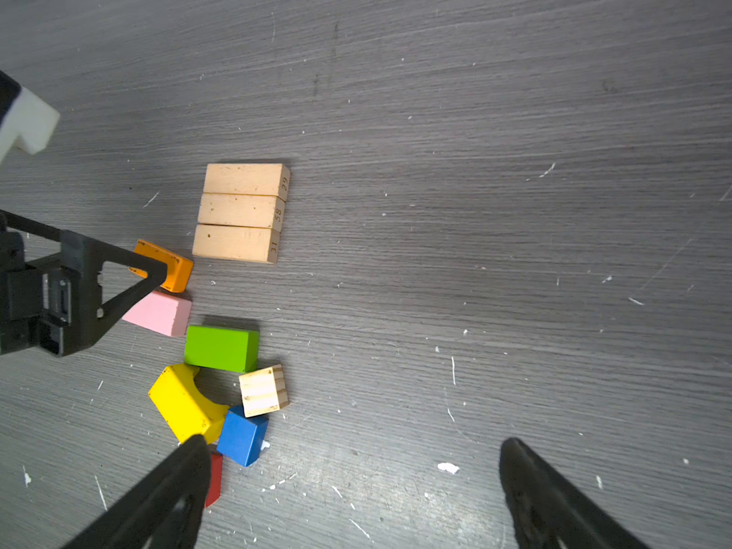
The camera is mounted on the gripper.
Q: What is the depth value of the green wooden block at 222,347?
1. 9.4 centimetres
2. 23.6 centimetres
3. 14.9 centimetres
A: 2
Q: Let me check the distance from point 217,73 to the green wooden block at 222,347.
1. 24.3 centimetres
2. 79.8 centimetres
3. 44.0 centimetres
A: 1
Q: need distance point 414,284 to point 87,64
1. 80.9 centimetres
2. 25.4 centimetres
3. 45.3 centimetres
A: 3
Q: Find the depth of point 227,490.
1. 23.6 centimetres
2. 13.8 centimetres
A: 1
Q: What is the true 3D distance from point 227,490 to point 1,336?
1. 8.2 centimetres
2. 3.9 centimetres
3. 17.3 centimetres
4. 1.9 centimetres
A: 3
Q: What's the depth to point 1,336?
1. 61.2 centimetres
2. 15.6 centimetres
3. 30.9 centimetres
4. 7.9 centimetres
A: 2
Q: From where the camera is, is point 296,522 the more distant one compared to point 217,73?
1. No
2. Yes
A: 1
